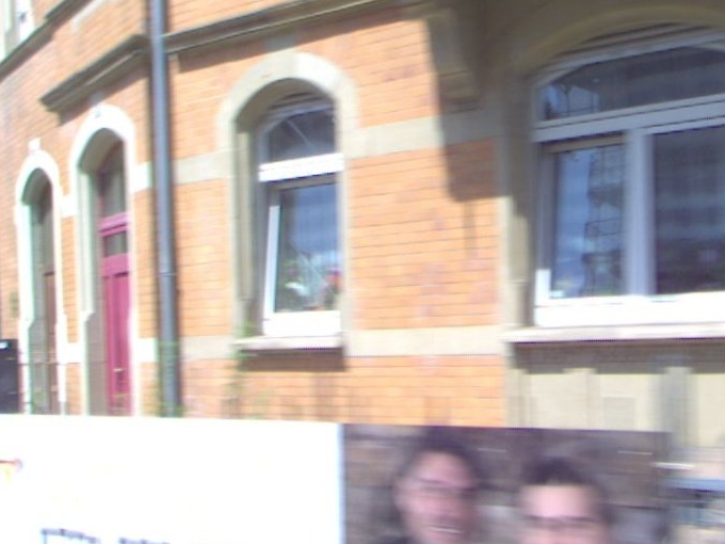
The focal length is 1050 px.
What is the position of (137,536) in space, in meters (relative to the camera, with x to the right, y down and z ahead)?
(-0.91, 1.04, 4.34)

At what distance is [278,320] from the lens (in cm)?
911

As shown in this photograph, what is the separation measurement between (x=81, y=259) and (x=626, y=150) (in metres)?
6.17

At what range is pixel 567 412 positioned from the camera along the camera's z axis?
7.06 m

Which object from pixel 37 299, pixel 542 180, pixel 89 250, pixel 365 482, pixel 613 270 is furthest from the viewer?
pixel 37 299

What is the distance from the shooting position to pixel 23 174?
13.4 m

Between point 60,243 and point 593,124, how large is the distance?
7.04m

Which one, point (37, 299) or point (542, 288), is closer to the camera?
point (542, 288)

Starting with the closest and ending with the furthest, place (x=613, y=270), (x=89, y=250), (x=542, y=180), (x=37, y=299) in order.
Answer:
(x=613, y=270) < (x=542, y=180) < (x=89, y=250) < (x=37, y=299)

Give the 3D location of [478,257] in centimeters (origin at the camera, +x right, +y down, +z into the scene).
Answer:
(85, -10, 755)

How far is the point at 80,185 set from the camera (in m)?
11.3

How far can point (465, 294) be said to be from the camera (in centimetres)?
761

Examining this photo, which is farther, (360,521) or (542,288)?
(542,288)

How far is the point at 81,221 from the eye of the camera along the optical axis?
11312mm

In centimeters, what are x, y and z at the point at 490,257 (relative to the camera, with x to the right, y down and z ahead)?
(94, -10, 749)

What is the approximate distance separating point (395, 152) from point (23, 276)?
274 inches

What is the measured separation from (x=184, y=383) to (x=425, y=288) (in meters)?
2.74

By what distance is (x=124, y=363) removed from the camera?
426 inches

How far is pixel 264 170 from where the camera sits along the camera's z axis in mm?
9255

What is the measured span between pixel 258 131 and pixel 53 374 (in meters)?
5.44

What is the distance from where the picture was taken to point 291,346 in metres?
8.55

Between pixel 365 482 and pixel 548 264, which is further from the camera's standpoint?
pixel 548 264

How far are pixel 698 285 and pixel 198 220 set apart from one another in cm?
443
